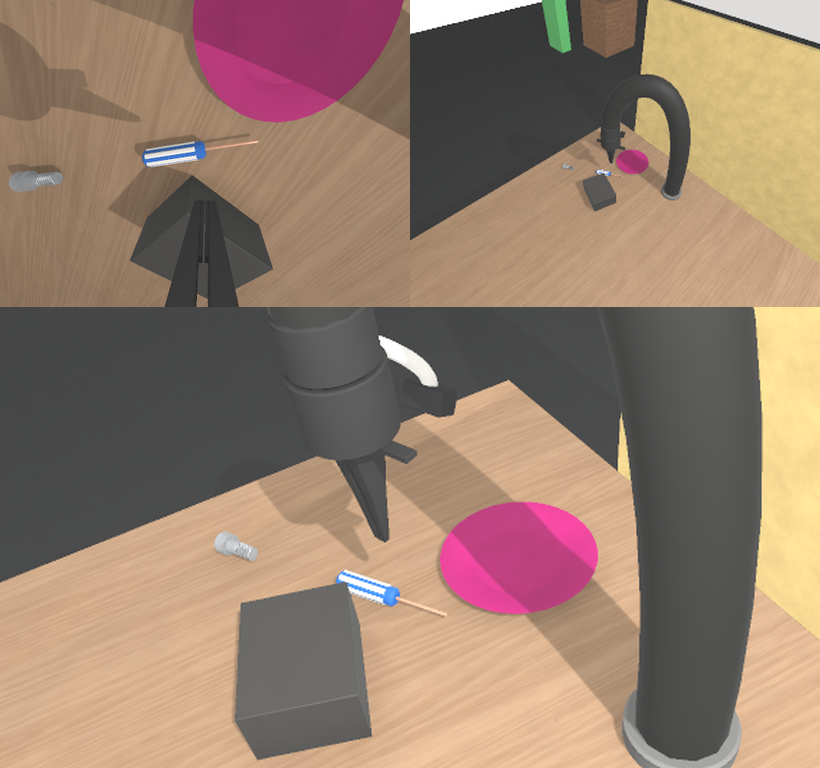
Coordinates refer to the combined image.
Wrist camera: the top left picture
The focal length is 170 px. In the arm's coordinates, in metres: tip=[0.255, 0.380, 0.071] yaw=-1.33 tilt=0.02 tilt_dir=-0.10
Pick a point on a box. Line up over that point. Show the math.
Box: pixel (171, 231)
Spot straight below the gripper: (206, 150)
Error right in the image: about -0.032 m
Error up in the image: about -0.067 m
Image right, in the arm's axes = (cos(yaw), sin(yaw)) = (cos(-1.33), sin(-1.33)) = (0.238, -0.971)
Image up, in the arm's axes = (-sin(yaw), cos(yaw)) = (0.971, 0.238)
Move = error right * image right + error up * image up = -0.032 * (0.238, -0.971) + (-0.067) * (0.971, 0.238) = (-0.073, 0.015) m
Target = tip + move = (0.255, 0.380) + (-0.073, 0.015) = (0.182, 0.395) m
Distance to move = sqrt((-0.073)^2 + 0.015^2) = 0.075 m
Already lined up (within 0.02 m)? 0.075 >= 0.02, so no
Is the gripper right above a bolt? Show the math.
Bolt: pixel (33, 180)
Spot straight below the gripper: (206, 150)
Error right in the image: about -0.203 m
Error up in the image: about -0.043 m
Image right, in the arm's axes = (cos(yaw), sin(yaw)) = (cos(-1.33), sin(-1.33)) = (0.238, -0.971)
Image up, in the arm's axes = (-sin(yaw), cos(yaw)) = (0.971, 0.238)
Move = error right * image right + error up * image up = -0.203 * (0.238, -0.971) + (-0.043) * (0.971, 0.238) = (-0.090, 0.187) m
Target = tip + move = (0.255, 0.380) + (-0.090, 0.187) = (0.165, 0.567) m
Distance to move = sqrt((-0.090)^2 + 0.187^2) = 0.208 m
Lined up (within 0.02 m)? 0.208 >= 0.02, so no
